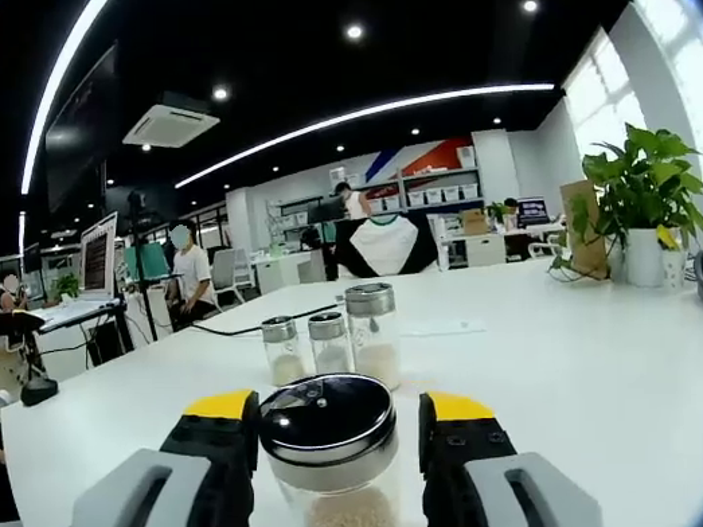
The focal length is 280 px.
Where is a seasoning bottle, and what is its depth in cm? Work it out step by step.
Position in the image: (370, 301)
Endpoints: (351, 339), (396, 334)
Apparent span = sqrt((396 - 351)**2 + (339 - 334)**2) = 45 px
Real span ~ 5.0 cm
Distance = focal length * real span / apparent span = 280 * 5.0 / 45 = 31.1 cm
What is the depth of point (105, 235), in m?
0.61
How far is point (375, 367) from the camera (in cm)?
29.3
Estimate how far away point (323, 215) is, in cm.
408.3
